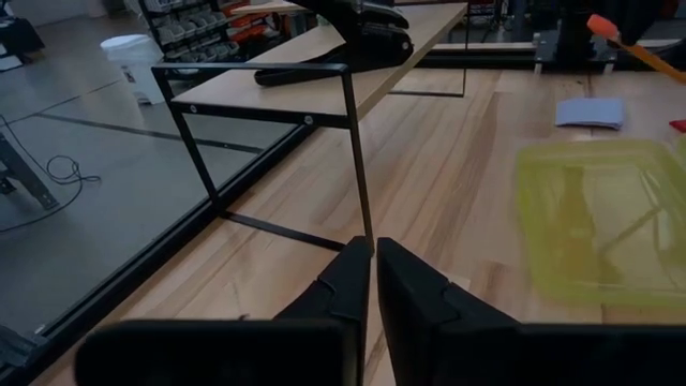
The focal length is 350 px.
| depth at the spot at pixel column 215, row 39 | 3138 millimetres. |
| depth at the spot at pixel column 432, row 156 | 474 millimetres. |
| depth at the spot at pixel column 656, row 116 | 467 millimetres. |
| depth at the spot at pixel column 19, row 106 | 2997 millimetres. |
